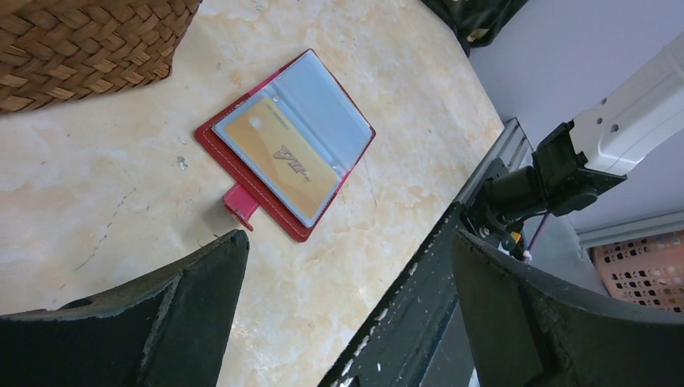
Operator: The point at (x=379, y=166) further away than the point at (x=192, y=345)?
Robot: Yep
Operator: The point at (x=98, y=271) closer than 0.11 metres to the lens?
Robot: Nope
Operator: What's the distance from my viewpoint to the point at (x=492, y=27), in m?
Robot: 0.642 metres
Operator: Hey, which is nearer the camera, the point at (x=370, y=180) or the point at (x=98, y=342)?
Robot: The point at (x=98, y=342)
